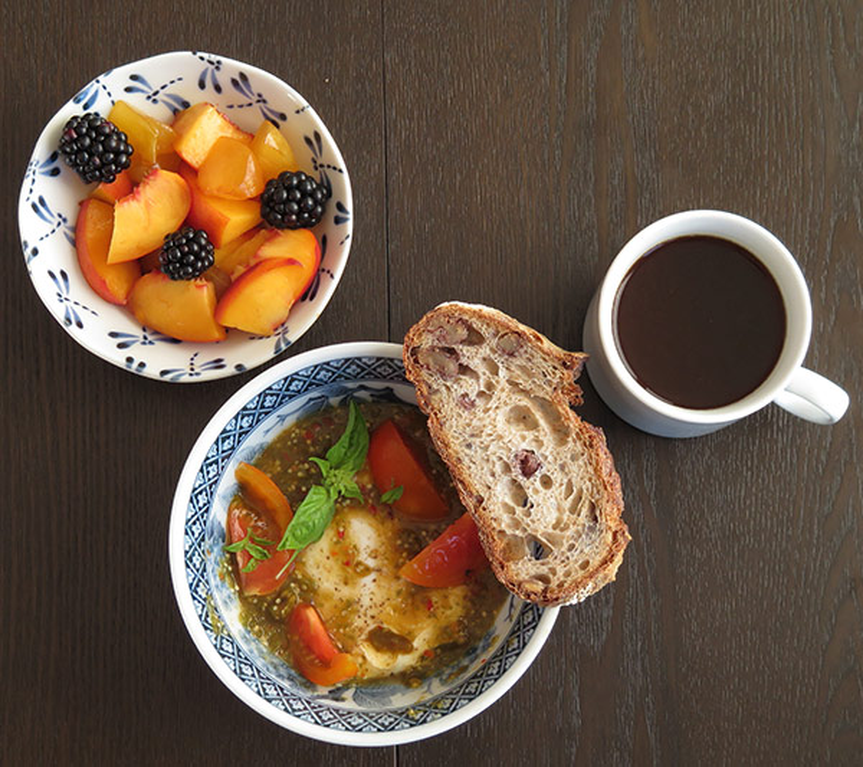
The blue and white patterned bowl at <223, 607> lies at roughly 58.8 cm from the camera.
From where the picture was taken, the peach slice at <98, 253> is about 59.3 cm away.
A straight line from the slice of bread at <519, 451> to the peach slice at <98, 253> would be 19.1 cm long.
